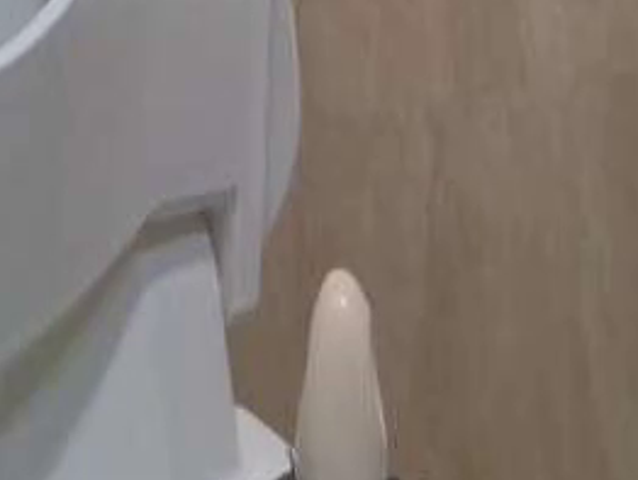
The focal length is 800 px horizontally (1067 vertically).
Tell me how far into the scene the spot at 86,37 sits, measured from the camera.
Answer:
254 mm
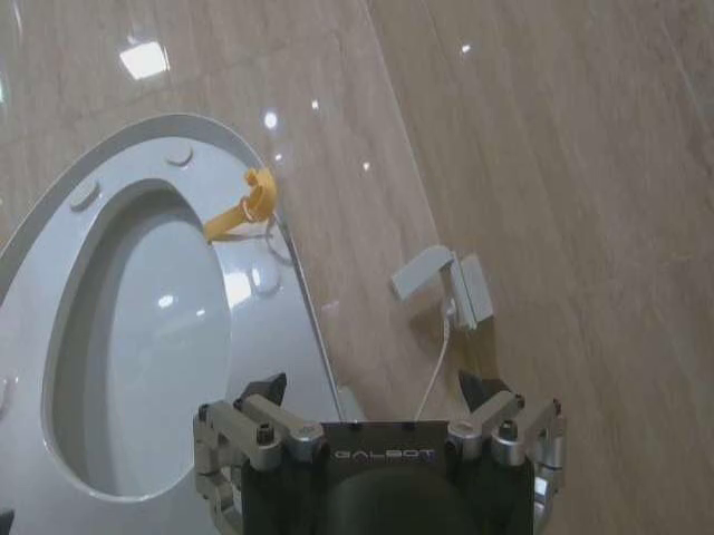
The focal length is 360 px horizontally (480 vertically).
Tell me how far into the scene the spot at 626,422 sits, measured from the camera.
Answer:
370 mm
